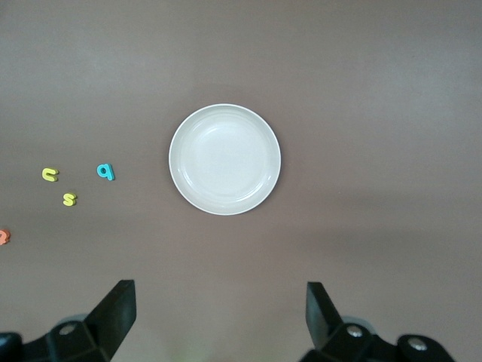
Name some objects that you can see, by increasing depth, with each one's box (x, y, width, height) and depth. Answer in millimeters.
1. white plate: [169, 104, 112, 111], 537 mm
2. yellow letter: [42, 168, 17, 14], 550 mm
3. blue letter: [97, 164, 17, 17], 551 mm
4. yellow letter: [63, 193, 14, 14], 556 mm

